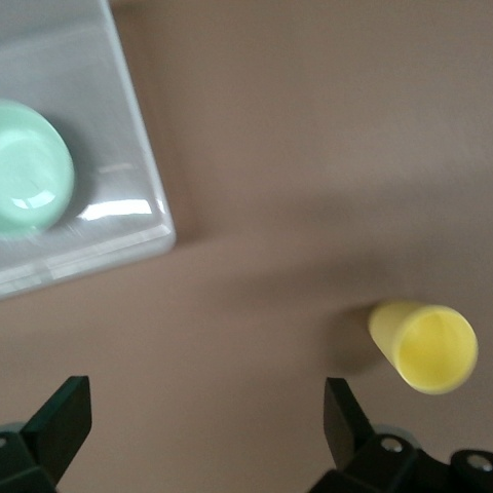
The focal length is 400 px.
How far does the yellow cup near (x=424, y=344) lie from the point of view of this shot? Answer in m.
About 0.408 m
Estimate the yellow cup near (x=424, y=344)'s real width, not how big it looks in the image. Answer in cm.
About 7.5 cm
